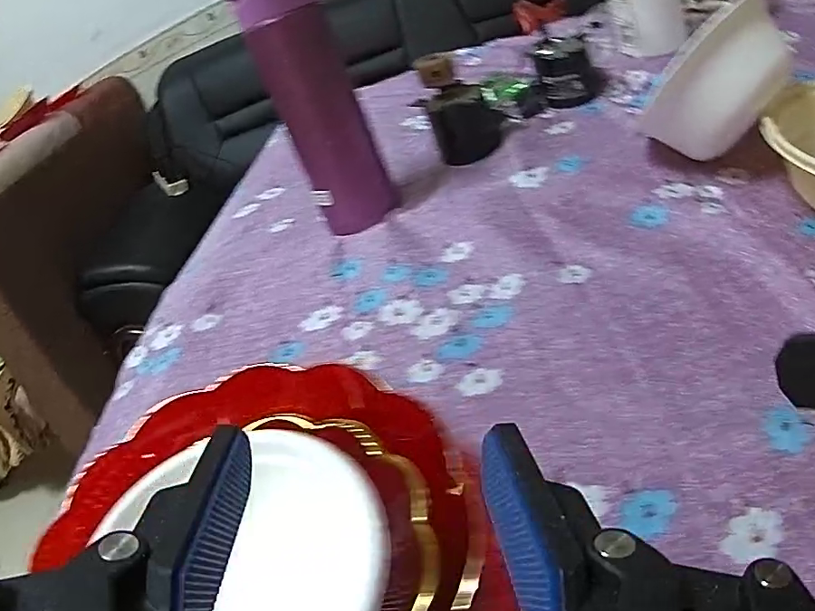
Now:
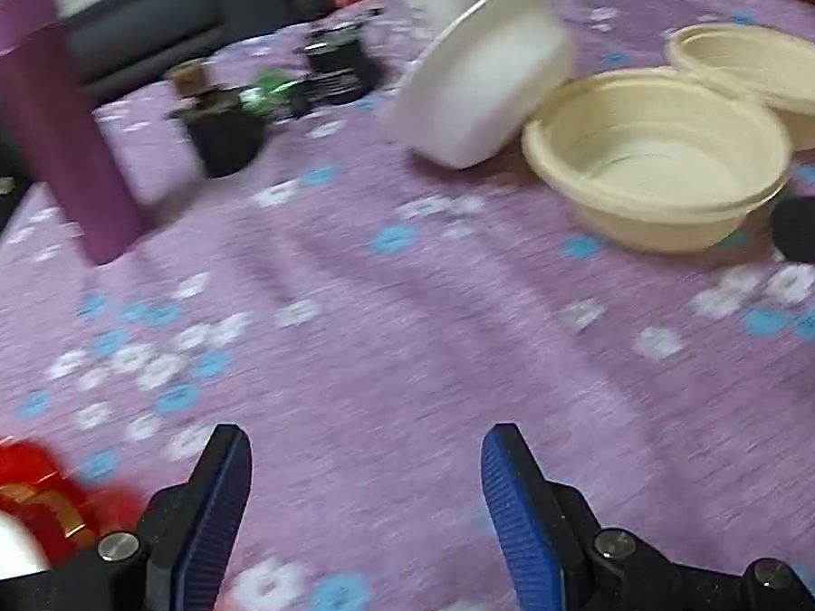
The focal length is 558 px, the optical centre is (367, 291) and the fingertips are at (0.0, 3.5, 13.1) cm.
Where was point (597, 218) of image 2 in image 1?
out of view
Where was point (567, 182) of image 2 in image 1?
[807, 165]
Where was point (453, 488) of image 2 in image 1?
[737, 416]
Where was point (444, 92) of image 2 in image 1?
[692, 92]
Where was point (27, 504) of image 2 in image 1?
[316, 429]
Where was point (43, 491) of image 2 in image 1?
[330, 419]
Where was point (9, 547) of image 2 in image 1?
[313, 462]
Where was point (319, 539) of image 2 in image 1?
[622, 461]
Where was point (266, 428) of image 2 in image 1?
[554, 370]
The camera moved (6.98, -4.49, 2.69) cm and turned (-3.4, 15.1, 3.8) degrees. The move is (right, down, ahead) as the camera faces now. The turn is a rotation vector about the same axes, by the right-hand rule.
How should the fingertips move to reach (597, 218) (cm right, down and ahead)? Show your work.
Match in image 1: out of view, so can't triangulate
Depth ≈ 25.8 cm
Right of the camera ≈ 11.4 cm
Down from the camera ≈ -3.6 cm
Offset = (right, down, depth) - fingertips = (11.4, -3.6, 25.8) - (0.0, 3.5, 13.1) = (11.4, -7.1, 12.7) cm
Between the fingers? no
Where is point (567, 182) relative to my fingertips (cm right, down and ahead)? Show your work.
Match in image 1: (807, 165)
Lens distortion: too large to triangulate
Depth ≈ 24.4 cm
Right of the camera ≈ 9.3 cm
Down from the camera ≈ -5.0 cm
Offset = (right, down, depth) - fingertips = (9.3, -5.0, 24.4) - (0.0, 3.5, 13.1) = (9.3, -8.5, 11.3) cm
Between the fingers? no
